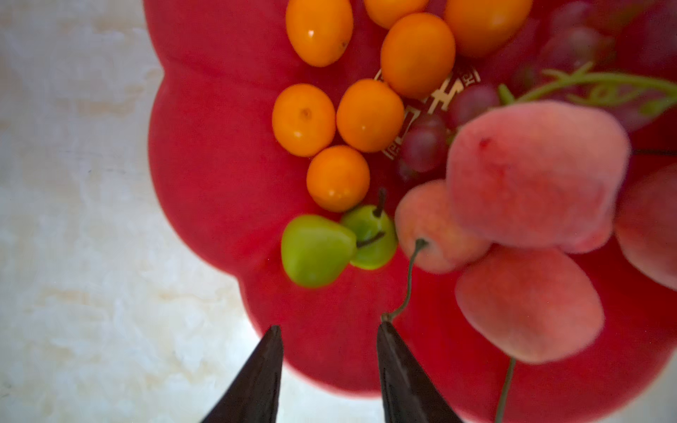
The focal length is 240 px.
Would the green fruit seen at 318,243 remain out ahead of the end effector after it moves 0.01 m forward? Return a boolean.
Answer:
true
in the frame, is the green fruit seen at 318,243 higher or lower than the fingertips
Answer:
higher
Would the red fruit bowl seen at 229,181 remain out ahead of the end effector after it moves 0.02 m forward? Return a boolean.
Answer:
true
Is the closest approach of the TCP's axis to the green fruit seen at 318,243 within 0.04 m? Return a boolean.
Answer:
true
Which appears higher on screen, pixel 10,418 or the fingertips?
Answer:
the fingertips
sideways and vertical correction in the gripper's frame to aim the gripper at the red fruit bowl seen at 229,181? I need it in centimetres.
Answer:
4.9 cm to the left; 4.2 cm up
